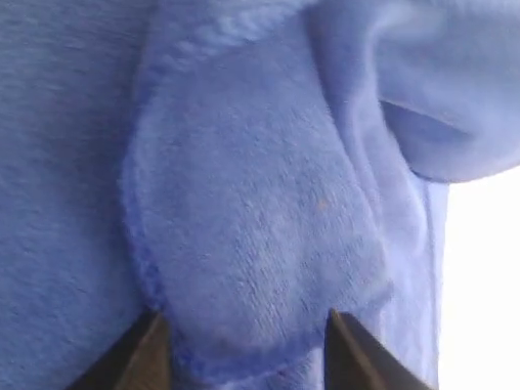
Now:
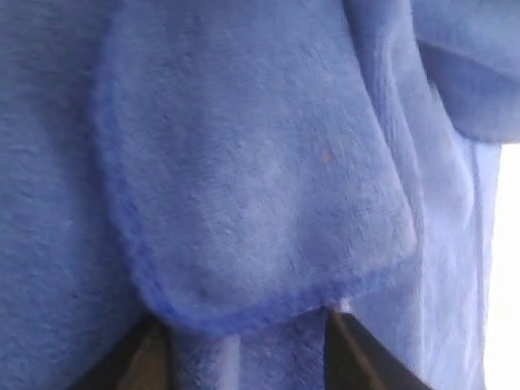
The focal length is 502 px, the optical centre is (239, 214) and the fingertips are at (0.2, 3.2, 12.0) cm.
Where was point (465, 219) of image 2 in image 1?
[418, 245]
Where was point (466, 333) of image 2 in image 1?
[422, 348]
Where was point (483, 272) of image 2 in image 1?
[436, 293]
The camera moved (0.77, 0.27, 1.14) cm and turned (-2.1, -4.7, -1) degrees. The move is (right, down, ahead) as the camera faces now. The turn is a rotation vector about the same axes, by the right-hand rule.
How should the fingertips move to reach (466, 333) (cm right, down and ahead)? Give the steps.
Same point in image 1: (422, 348)
Lens distortion: small
Without the rotation = (422, 348) rotated by (2.1, 4.7, 1) degrees = (466, 336)
Parallax in y = 336 - 333 = 3 px, too small to triangulate
Depth by eye: about 22.6 cm
Right of the camera = (x - centre x) * depth / focal length = (466 - 239) * 22.6 / 502 = 10.2 cm
Down from the camera = (y - centre y) * depth / focal length = (333 - 214) * 22.6 / 502 = 5.4 cm
From the fingertips = (right, down, depth) - fingertips = (10.2, 5.4, 22.6) - (0.2, 3.2, 12.0) = (10.0, 2.2, 10.6) cm
Would closing now pinch that exact spot? no
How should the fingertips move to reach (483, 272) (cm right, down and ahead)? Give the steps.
Same point in image 1: (436, 293)
Lens distortion: small
Without the rotation = (436, 293) rotated by (2.1, 4.7, 1) degrees = (483, 281)
Parallax in y = 281 - 272 = 9 px, too small to triangulate
Depth by eye: about 23.7 cm
Right of the camera = (x - centre x) * depth / focal length = (483 - 239) * 23.7 / 502 = 11.5 cm
Down from the camera = (y - centre y) * depth / focal length = (272 - 214) * 23.7 / 502 = 2.7 cm
From the fingertips = (right, down, depth) - fingertips = (11.5, 2.7, 23.7) - (0.2, 3.2, 12.0) = (11.3, -0.5, 11.7) cm
Would closing now pinch that exact spot? no
